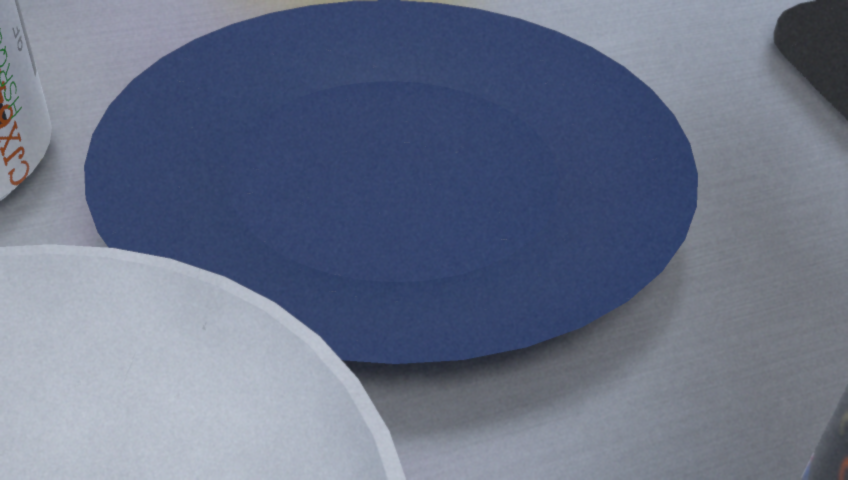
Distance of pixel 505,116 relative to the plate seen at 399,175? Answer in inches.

1.9 inches.

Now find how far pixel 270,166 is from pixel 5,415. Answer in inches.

4.4 inches.

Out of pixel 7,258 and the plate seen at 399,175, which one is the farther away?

The plate seen at 399,175.

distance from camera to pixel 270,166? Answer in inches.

11.5 inches.

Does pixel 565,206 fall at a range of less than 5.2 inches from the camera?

No.

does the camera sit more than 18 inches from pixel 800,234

No.

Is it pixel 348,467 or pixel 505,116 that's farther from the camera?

Pixel 505,116.

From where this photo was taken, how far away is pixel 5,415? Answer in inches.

8.2 inches.

